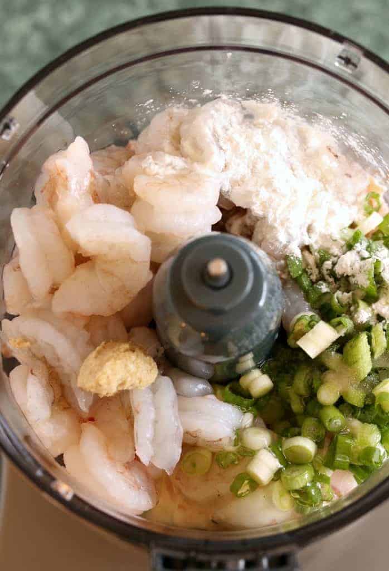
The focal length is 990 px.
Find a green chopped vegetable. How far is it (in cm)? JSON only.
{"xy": [358, 356], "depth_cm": 42.3}
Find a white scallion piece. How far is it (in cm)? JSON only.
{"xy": [317, 339], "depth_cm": 42.5}
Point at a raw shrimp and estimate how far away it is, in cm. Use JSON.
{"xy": [105, 264], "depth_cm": 41.4}
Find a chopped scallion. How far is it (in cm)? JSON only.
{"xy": [298, 450], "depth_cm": 41.7}
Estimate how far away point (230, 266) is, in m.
0.387
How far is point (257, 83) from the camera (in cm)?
48.0
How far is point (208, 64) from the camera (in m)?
0.470
